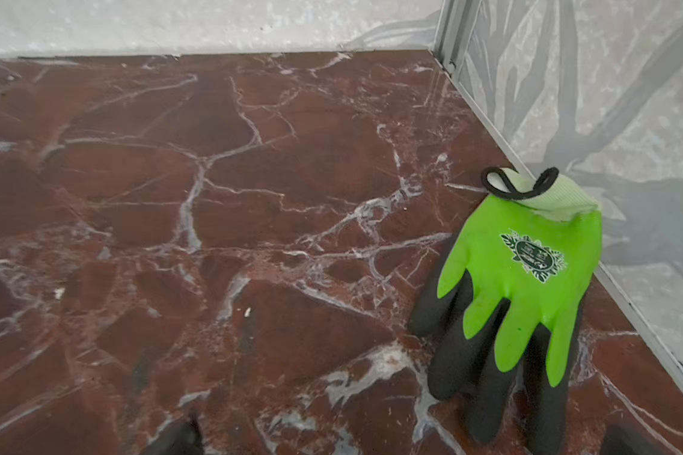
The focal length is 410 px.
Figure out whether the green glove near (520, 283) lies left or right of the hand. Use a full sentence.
With the gripper as reference, the green glove near (520, 283) sits to the right.

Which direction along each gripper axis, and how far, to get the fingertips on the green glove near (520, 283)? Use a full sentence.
Using the gripper's own axes, the move from the fingertips to the green glove near (520, 283) is 0.083 m to the right, 0.071 m down and 0.153 m forward.

